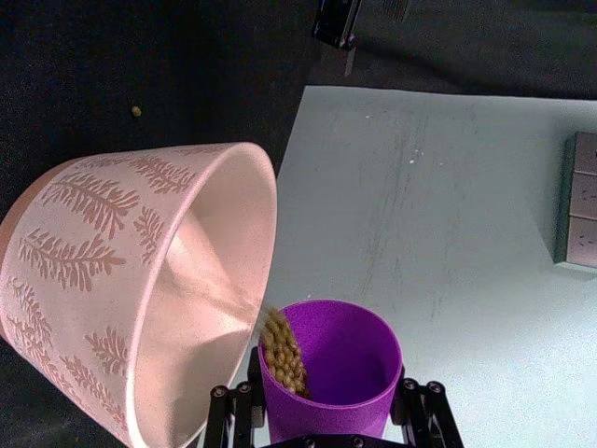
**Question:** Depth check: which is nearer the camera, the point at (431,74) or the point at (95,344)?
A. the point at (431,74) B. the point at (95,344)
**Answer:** B

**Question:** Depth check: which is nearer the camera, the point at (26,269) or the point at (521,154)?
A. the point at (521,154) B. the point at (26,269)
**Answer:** B

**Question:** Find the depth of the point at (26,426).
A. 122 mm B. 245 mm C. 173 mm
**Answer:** C

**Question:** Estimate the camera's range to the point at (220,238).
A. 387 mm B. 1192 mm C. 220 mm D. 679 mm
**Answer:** C

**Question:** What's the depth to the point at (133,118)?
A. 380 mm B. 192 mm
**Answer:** B

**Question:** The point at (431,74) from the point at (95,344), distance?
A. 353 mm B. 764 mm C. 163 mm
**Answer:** B

